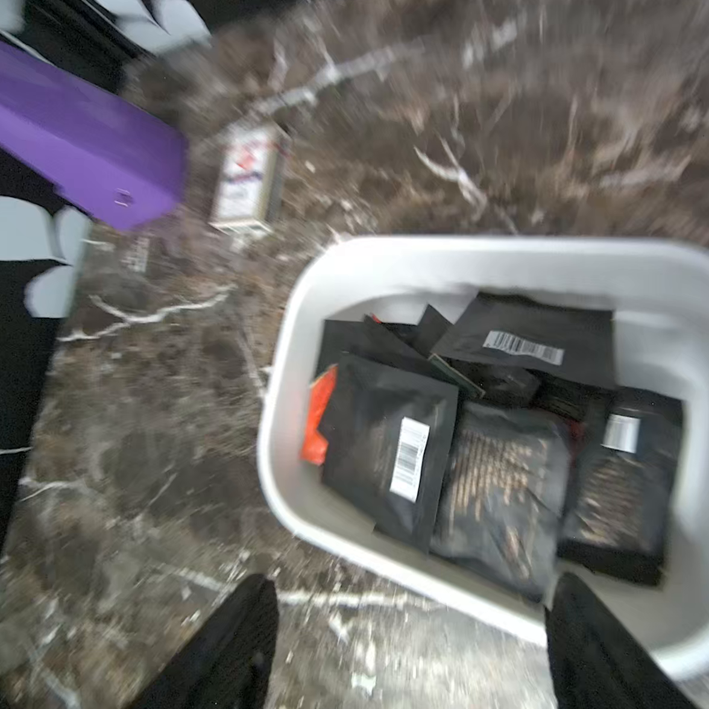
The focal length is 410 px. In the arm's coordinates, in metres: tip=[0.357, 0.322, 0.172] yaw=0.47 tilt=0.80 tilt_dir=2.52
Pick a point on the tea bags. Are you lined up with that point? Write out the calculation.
Tea bags: pixel (391, 462)
Spot straight below the gripper: (507, 522)
Error right in the image ≈ -0.062 m
Error up in the image ≈ 0.025 m
Image right, in the arm's axes = (cos(yaw), sin(yaw)) = (cos(0.47), sin(0.47)) = (0.892, 0.453)
Image up, in the arm's axes = (-sin(yaw), cos(yaw)) = (-0.453, 0.892)
Move = error right × image right + error up × image up = -0.062 × (0.892, 0.453) + 0.025 × (-0.453, 0.892) = (-0.067, -0.006) m
Target = tip + move = (0.357, 0.322) + (-0.067, -0.006) = (0.290, 0.316) m
Length of the move = √((-0.067)² + (-0.006)²) = 0.067 m
Lined up (within 0.02 m)? 0.067 ≥ 0.02, so no
